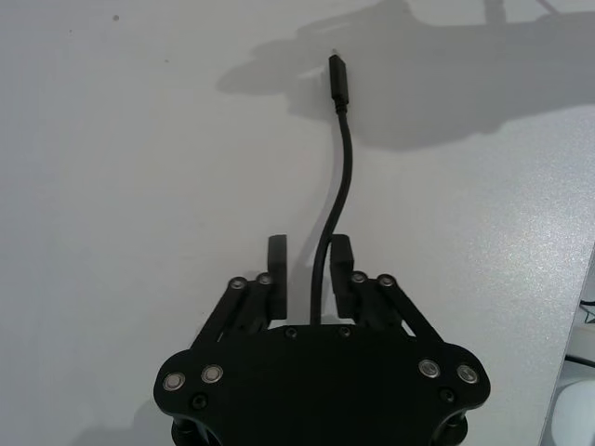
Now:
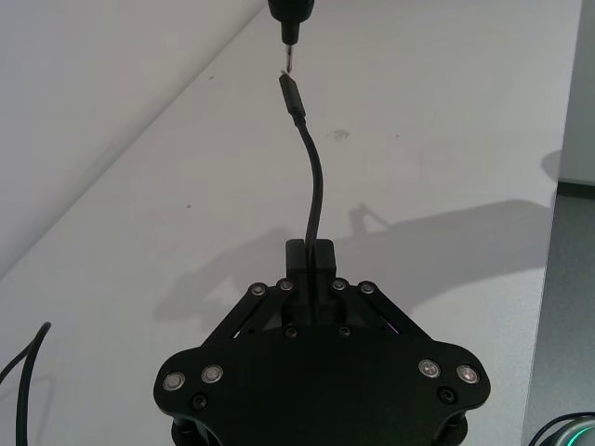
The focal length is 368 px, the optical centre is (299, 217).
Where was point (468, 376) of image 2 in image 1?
on the gripper
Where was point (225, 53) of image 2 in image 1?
out of view
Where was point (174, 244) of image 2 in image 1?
[99, 78]
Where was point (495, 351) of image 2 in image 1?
[538, 239]
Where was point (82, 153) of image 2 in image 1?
out of view
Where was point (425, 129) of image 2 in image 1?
out of view
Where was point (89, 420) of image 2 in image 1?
out of view
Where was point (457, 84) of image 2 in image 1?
out of view
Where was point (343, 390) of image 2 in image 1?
on the gripper
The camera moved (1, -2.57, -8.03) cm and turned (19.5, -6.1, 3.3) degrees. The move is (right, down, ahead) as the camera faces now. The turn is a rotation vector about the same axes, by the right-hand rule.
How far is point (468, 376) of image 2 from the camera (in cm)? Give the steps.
Match in image 1: it moves with the camera, so can't triangulate
Depth ≈ 10.1 cm
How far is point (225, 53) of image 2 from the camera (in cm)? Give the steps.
Match in image 1: out of view, so can't triangulate
Depth ≈ 74.2 cm
